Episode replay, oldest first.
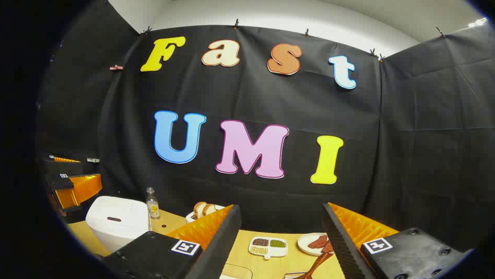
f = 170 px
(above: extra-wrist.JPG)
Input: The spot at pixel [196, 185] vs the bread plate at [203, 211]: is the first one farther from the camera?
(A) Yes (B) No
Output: (A)
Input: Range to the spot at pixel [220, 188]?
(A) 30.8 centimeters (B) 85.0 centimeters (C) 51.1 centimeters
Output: (B)
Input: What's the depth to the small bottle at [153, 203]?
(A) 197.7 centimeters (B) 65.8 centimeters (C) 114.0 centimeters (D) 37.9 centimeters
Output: (B)
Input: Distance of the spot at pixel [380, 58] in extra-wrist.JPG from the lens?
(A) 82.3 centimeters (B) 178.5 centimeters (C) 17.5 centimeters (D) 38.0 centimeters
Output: (A)
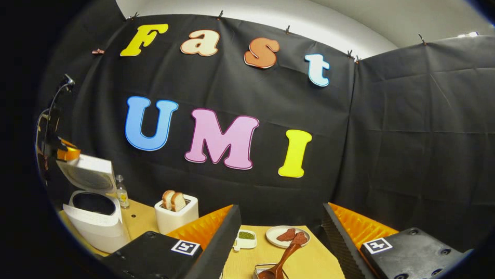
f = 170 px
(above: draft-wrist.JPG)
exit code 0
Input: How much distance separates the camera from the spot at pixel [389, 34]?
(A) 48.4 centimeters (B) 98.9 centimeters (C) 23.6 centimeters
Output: (B)
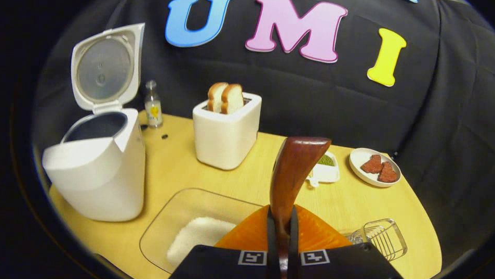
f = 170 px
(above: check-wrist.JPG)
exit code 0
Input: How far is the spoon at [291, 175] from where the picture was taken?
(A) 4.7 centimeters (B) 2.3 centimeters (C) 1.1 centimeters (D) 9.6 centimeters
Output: (D)
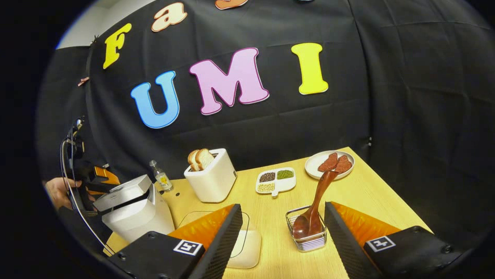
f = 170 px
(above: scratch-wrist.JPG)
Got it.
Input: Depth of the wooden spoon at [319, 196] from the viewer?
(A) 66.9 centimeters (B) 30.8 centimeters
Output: (B)
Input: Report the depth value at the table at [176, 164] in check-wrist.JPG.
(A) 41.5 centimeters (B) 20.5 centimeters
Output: (A)
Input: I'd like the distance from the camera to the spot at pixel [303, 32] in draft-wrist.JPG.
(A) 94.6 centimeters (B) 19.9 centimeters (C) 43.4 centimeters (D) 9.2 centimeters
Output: (A)
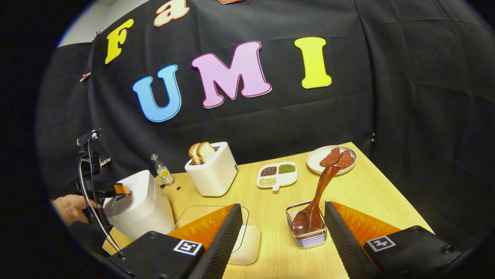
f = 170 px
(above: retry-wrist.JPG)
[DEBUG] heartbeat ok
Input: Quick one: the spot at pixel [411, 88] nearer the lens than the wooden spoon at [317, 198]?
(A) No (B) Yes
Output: (A)
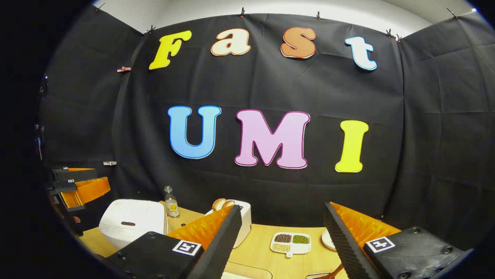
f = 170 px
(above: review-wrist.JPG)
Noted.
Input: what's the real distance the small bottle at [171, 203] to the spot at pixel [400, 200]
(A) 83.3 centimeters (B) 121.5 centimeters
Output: (B)
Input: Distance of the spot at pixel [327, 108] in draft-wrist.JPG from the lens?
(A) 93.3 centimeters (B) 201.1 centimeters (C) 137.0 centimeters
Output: (A)
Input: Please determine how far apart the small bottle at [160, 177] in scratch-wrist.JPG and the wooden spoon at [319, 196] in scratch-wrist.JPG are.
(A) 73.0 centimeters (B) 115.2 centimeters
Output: (A)
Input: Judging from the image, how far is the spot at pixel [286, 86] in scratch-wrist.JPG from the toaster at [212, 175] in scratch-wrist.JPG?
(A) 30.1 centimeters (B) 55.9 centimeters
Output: (B)
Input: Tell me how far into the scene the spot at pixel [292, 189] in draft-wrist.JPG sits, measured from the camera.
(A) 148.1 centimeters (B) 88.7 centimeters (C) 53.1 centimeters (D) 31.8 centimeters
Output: (B)
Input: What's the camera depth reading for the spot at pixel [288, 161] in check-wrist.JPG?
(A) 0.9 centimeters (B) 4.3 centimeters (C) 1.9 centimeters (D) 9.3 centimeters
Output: (D)
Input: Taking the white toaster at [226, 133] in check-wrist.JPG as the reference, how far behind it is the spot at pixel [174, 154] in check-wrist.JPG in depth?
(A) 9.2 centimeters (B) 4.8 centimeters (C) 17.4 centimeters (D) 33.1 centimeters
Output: (A)
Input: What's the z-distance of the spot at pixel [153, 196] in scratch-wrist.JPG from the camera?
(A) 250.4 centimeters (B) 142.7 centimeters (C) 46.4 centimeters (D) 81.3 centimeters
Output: (C)
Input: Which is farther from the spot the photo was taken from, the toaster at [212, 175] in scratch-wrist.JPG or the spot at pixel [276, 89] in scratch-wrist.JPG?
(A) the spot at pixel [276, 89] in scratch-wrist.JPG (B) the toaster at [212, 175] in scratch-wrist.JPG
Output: (A)
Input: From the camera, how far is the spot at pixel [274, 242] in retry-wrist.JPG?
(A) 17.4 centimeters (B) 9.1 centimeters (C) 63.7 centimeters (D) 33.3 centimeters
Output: (D)
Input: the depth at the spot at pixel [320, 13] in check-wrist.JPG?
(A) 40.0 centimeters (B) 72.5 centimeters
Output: (A)
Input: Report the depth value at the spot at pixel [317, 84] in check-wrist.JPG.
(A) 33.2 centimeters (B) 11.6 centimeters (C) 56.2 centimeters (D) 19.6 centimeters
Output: (C)
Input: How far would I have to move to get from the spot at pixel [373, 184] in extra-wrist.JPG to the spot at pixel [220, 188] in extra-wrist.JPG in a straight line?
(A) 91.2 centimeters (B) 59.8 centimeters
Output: (A)
